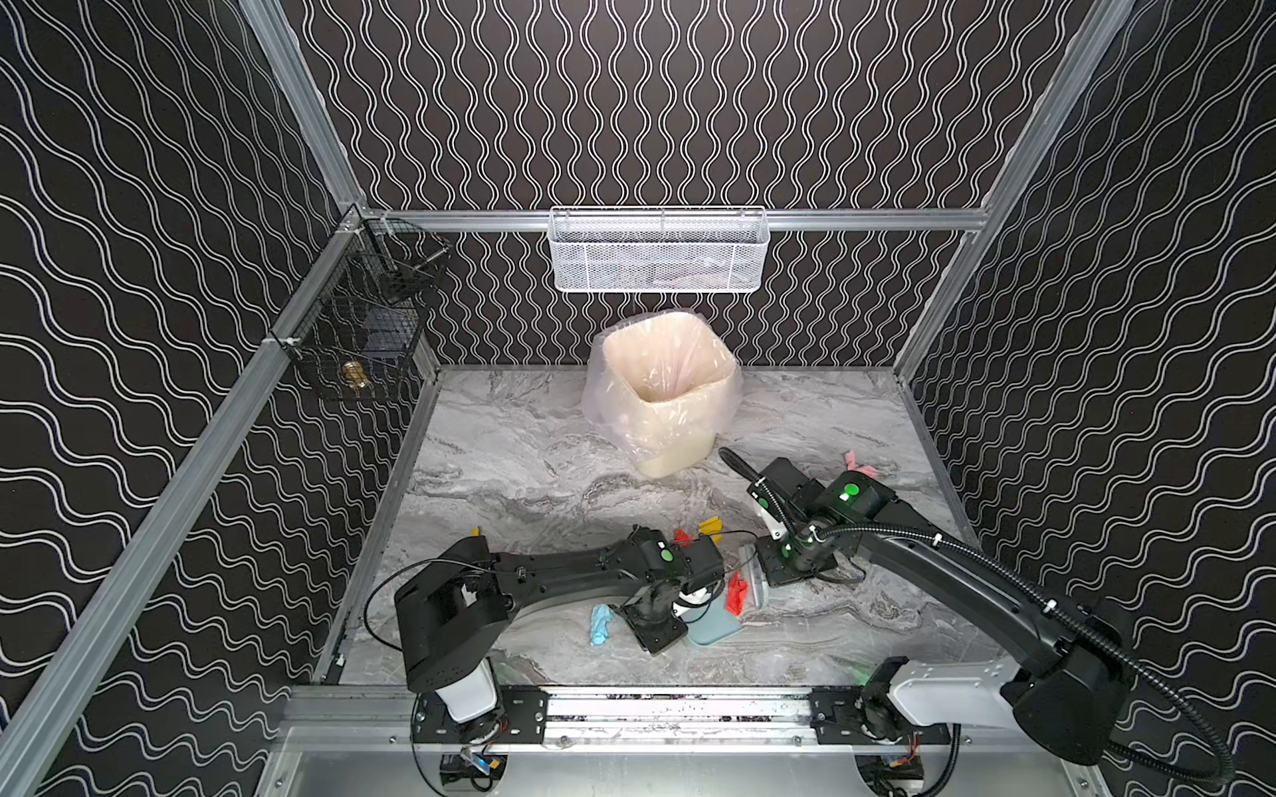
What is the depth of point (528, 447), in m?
1.084
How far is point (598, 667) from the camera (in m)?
0.809
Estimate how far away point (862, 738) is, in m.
0.737
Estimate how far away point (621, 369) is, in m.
0.991
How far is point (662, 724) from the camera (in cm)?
75.7
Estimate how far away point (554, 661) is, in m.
0.815
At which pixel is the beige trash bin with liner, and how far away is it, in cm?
(662, 386), 99.8 cm
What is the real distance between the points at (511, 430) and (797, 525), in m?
0.698
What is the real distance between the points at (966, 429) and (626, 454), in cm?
71.7
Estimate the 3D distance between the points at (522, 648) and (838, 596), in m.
0.555
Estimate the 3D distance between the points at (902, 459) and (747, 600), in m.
0.482
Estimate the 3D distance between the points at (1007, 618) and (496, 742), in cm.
68.4
